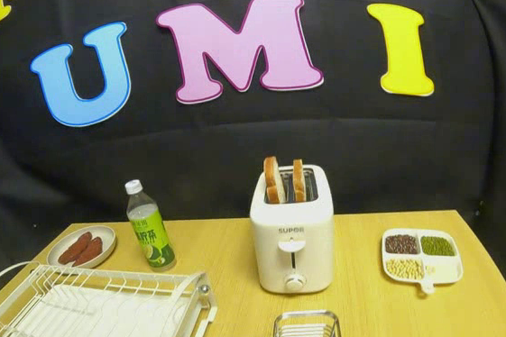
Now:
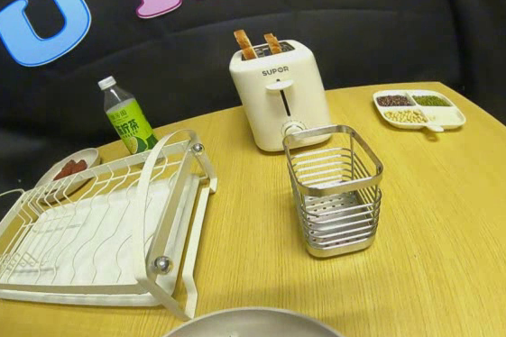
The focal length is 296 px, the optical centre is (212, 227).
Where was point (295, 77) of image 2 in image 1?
[308, 238]
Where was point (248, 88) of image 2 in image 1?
[262, 238]
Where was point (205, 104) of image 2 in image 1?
[223, 207]
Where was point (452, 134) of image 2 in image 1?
[443, 290]
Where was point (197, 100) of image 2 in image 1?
[217, 199]
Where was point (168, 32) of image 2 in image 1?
[202, 125]
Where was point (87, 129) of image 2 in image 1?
[108, 199]
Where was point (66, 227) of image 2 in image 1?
[76, 310]
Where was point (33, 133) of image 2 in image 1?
[58, 187]
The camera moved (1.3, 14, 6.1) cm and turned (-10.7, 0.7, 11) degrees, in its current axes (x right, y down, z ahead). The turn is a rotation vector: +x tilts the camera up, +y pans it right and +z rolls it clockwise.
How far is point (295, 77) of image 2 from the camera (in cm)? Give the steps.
Match in image 1: (308, 238)
Lens distortion: too large to triangulate
Estimated depth ≈ 32.4 cm
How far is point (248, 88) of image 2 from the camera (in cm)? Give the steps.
Match in image 1: (262, 238)
Lens distortion: too large to triangulate
Estimated depth ≈ 35.2 cm
